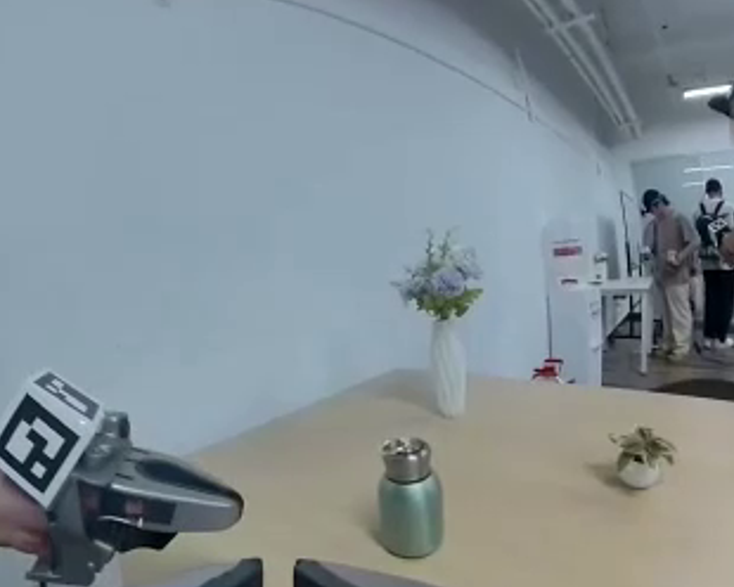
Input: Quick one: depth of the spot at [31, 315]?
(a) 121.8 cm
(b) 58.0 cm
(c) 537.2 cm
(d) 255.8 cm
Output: (b) 58.0 cm
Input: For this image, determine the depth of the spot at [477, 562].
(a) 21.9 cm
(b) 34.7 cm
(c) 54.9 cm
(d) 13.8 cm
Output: (b) 34.7 cm
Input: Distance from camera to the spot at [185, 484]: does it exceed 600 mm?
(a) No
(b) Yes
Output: (a) No
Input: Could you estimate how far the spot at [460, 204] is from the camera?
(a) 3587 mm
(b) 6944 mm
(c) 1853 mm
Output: (c) 1853 mm
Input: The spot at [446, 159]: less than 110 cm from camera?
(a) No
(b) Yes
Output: (a) No
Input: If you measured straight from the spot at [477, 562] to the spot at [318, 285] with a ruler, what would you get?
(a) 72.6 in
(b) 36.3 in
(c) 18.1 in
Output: (b) 36.3 in
